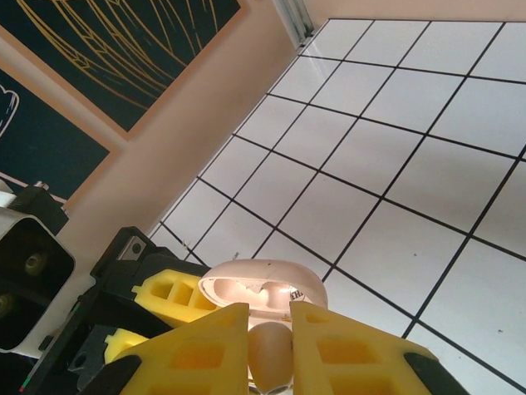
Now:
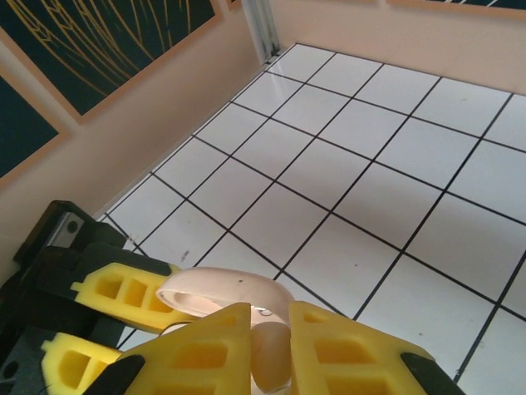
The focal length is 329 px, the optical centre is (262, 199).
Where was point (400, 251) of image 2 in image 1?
[466, 235]
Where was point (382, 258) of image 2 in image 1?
[445, 244]
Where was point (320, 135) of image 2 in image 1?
[363, 115]
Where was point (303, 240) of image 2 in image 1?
[354, 232]
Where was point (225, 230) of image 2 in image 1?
[272, 228]
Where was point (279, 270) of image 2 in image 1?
[330, 266]
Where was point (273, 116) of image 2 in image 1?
[312, 102]
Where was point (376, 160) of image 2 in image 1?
[430, 133]
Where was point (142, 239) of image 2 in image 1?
[194, 243]
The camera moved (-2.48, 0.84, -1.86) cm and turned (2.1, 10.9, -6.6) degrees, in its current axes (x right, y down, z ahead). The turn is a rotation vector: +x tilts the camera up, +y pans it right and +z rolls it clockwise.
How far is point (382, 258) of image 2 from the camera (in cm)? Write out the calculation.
Match in image 1: (445, 244)
Lens distortion: small
With the camera's turn undone = (445, 244) rotated by (-2.1, -10.9, 6.6) degrees = (365, 268)
Disparity in x = 365 - 382 = -17 px
Pixels from centre = 365 - 262 = 103 px
Depth = (focal length * move right - pixels from centre * move ahead) / disparity = (329 * (-2.48) - 103 * (-1.86)) / (-17) = (-815.92 - (-191.58)) / (-17) = -624.34 / (-17) = 36.7 cm
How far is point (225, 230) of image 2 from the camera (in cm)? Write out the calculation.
Match in image 1: (272, 228)
Lens distortion: small
With the camera's turn undone = (272, 228) rotated by (-2.1, -10.9, 6.6) degrees = (205, 238)
Disparity in x = 205 - 225 = -20 px
Pixels from centre = 205 - 262 = -57 px
Depth = (focal length * move right - pixels from centre * move ahead) / disparity = (329 * (-2.48) - (-57) * (-1.86)) / (-20) = (-815.92 - 106.02) / (-20) = -921.94 / (-20) = 46.1 cm
